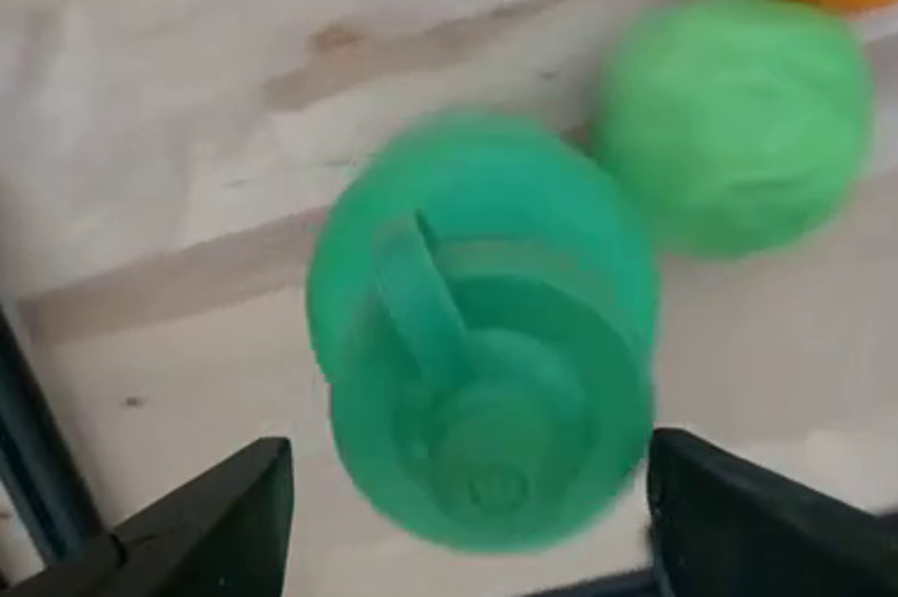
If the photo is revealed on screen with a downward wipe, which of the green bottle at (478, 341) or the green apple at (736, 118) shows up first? the green apple
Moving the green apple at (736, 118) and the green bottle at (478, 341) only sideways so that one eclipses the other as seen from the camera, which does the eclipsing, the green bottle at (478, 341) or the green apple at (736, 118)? the green bottle
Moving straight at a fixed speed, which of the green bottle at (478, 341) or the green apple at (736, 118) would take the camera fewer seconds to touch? the green bottle
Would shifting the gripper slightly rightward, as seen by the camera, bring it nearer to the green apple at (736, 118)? yes
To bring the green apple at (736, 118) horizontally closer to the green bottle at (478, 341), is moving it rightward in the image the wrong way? yes
